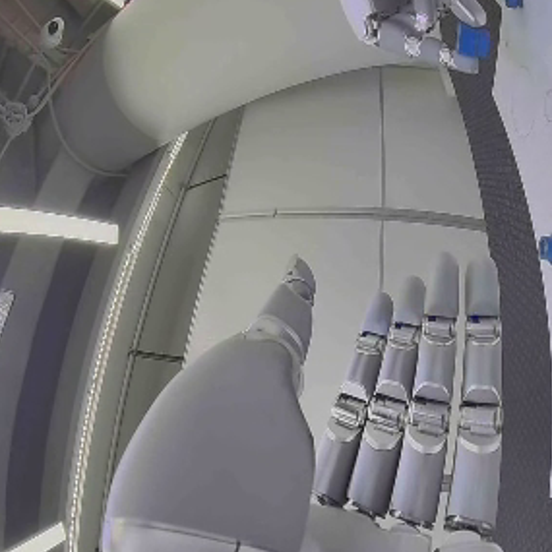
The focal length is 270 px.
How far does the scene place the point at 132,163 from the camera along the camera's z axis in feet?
5.734

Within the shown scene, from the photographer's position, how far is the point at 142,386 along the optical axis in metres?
1.519

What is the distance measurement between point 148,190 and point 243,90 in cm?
79.9

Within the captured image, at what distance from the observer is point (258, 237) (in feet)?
3.768

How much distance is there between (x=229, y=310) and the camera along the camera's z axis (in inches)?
42.91

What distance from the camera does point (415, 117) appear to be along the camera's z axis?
1.058m

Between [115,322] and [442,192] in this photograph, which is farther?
[115,322]

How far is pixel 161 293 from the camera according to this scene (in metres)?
1.681

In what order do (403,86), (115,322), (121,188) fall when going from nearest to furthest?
(403,86), (115,322), (121,188)

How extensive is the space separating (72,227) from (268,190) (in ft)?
3.355

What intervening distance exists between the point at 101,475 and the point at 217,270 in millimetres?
1334

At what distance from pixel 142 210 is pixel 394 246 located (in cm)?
150.9

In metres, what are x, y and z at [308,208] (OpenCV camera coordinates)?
(0.133, -0.229, 1.098)

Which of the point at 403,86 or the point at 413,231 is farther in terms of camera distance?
the point at 403,86

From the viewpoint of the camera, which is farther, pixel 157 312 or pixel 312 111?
pixel 157 312

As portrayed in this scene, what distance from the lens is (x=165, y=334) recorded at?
156.4cm

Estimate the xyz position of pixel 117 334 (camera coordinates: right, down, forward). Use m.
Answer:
(-1.015, 0.249, 1.493)

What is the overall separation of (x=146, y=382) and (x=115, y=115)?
4.415 ft

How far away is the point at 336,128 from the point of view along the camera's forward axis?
1185mm

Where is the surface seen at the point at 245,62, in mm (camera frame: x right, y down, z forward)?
(-161, -865, 1204)

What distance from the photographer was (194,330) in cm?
113.1

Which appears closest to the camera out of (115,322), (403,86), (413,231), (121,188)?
(413,231)

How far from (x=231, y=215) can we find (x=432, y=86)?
44.33 inches
